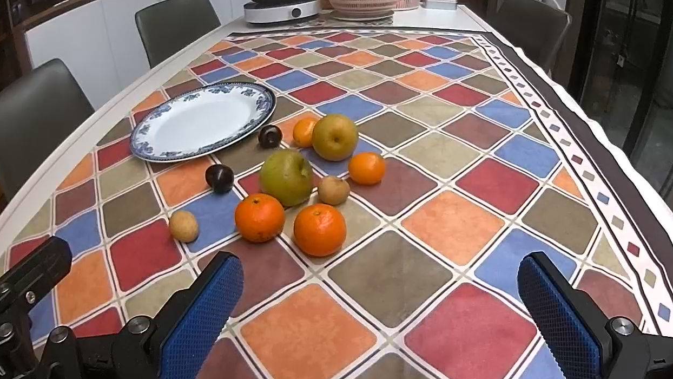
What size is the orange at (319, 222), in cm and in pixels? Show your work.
True span: about 3.9 cm
Endpoints: (319, 203), (319, 256)
Apparent span = 256 - 203 = 53 px
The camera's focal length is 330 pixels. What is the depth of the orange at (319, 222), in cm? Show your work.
Depth = focal length * true span / apparent span = 330 * 3.9 / 53 = 24.3 cm
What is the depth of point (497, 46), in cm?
73.5
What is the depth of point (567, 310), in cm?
7.3
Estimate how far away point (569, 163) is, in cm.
35.0
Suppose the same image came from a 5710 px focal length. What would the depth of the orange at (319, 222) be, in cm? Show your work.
Depth = focal length * true span / apparent span = 5710 * 3.9 / 53 = 420.2 cm
